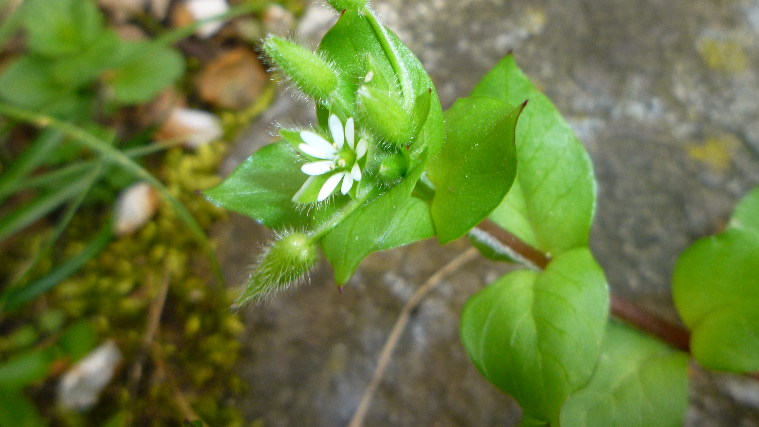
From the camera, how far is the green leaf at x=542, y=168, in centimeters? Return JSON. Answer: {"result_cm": 7.7}
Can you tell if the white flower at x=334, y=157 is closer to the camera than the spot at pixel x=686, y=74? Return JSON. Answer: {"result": true}
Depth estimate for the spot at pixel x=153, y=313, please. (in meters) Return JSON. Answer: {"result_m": 0.104}
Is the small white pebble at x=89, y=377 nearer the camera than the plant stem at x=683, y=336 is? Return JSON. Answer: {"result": false}
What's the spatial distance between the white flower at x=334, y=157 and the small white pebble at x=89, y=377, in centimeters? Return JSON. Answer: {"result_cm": 6.0}
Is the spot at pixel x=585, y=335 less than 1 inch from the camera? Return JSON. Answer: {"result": false}
